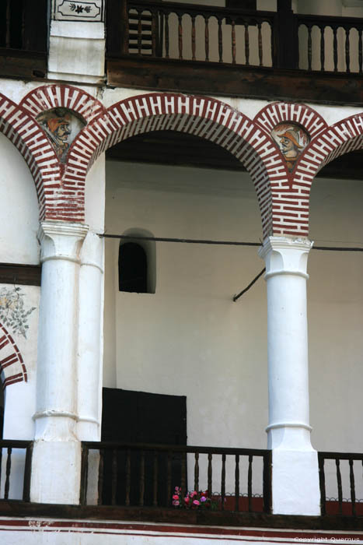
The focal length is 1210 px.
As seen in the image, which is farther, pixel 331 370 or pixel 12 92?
pixel 331 370

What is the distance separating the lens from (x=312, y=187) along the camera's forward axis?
17484mm

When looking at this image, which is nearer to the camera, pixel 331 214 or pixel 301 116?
pixel 301 116

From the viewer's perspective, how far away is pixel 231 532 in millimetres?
13133

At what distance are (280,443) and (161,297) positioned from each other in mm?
3705

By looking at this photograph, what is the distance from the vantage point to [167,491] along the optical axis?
13.5 m

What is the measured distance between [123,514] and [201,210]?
216 inches

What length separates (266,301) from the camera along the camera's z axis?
667 inches

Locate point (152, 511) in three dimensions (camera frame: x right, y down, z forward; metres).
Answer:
(-0.31, 2.57, 13.03)

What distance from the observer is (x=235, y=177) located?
17234 mm

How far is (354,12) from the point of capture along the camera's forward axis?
17953 millimetres

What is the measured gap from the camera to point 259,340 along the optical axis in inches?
658

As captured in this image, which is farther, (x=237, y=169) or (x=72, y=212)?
(x=237, y=169)

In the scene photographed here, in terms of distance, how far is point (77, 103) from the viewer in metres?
14.3

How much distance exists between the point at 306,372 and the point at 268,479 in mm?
1327

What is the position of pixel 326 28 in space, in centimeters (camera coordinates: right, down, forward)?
(213, -357, 1770)

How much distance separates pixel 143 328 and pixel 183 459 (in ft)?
10.8

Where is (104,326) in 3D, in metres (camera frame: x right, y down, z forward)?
(-1.03, 0.73, 16.23)

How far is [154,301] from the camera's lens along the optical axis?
16578 millimetres

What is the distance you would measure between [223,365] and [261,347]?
0.62 m

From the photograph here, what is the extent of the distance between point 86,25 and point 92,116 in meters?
1.20
